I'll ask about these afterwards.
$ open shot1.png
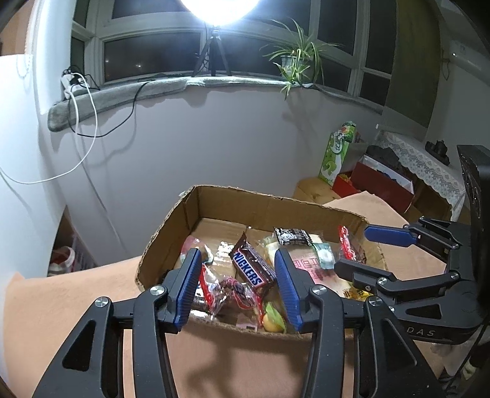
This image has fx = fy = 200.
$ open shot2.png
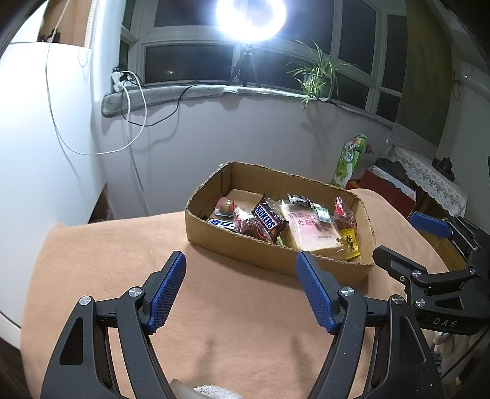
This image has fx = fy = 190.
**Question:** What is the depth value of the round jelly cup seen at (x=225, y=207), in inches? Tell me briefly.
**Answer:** About 12.0 in from the camera.

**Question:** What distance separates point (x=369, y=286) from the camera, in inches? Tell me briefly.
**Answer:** It's roughly 8.6 in from the lens.

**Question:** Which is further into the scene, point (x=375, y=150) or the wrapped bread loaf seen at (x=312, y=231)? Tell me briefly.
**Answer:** Point (x=375, y=150) is deeper.

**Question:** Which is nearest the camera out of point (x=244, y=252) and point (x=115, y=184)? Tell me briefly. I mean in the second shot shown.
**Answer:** Closer: point (x=244, y=252)

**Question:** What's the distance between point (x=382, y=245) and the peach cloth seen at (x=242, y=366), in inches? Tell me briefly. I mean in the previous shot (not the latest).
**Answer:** approx 12.1 in

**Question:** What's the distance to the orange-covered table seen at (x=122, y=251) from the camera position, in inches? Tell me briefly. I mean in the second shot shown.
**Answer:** Looks like 9.1 in.

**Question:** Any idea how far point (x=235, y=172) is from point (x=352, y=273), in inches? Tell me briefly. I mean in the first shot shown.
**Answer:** Straight line: 24.1 in.

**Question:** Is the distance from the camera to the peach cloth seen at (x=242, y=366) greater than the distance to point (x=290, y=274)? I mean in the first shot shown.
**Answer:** Yes.

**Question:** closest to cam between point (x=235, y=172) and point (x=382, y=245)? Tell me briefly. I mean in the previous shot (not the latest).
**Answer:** It's point (x=382, y=245).

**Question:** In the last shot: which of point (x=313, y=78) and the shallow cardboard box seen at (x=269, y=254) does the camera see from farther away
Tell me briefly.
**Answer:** Point (x=313, y=78) sits farther back.

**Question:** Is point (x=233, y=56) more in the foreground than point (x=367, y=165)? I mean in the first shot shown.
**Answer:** No.

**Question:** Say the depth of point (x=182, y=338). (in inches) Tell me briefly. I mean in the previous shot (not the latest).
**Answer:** 6.2 in, roughly.

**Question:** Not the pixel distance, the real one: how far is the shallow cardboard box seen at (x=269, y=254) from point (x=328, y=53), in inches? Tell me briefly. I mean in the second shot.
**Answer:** Estimated: 73.0 in.

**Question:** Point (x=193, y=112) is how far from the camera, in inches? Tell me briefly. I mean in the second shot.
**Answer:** Maybe 22.5 in.

